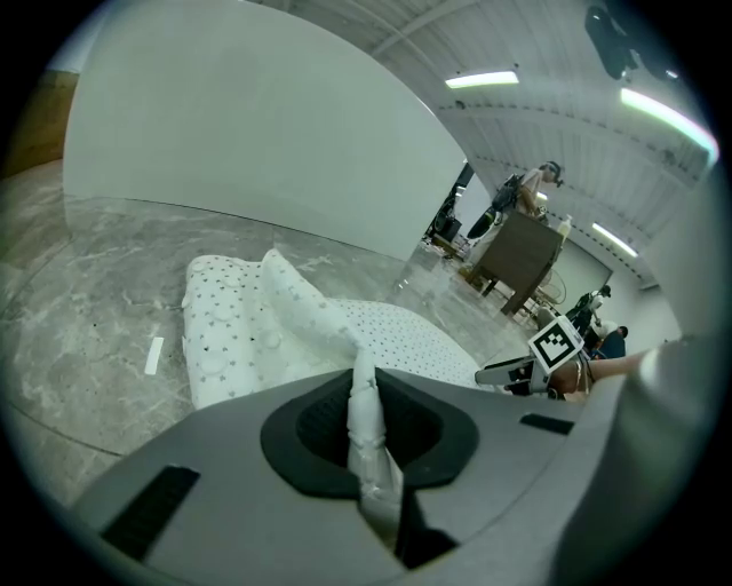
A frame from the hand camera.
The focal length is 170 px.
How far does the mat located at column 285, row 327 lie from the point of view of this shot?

around 0.148m

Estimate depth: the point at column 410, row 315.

around 0.373m

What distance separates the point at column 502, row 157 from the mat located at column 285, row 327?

around 5.524m

